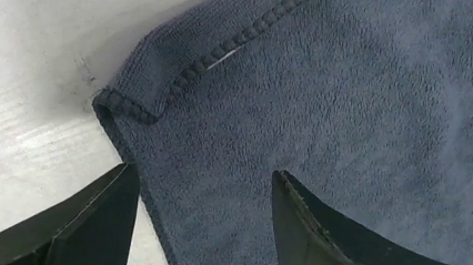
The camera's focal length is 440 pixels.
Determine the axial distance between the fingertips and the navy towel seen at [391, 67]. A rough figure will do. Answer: Counting only the direction the gripper points, the navy towel is ahead of the jaw tips by 70mm.
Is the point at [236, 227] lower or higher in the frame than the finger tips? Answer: The point at [236, 227] is lower in the frame.
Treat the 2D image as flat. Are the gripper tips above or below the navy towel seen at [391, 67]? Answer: The gripper tips appear below the navy towel seen at [391, 67] in the 2D image.
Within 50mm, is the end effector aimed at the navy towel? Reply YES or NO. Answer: NO
